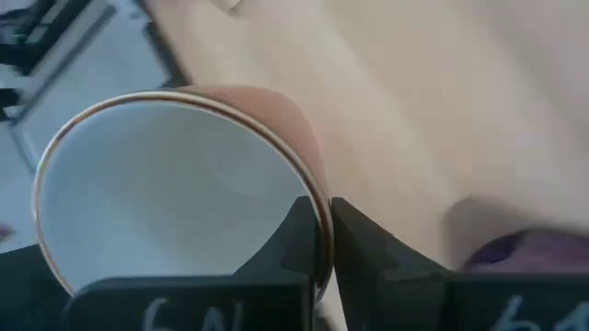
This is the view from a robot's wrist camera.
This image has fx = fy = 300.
Compute the depth of pixel x=460, y=199 in camera coordinates.
A: 20.8 in
B: 11.4 in
B
Compute the depth of pixel x=467, y=22 in camera coordinates.
A: 41.9 in
B: 21.5 in
C: 11.0 in
D: 81.6 in
C
Compute the depth of pixel x=534, y=144 in camera coordinates.
A: 10.5 in
B: 20.2 in
C: 39.0 in
D: 5.4 in
A
Compute the depth of pixel x=364, y=291 in camera coordinates.
A: 1.5 in
B: 4.9 in
C: 0.8 in
D: 2.7 in
D
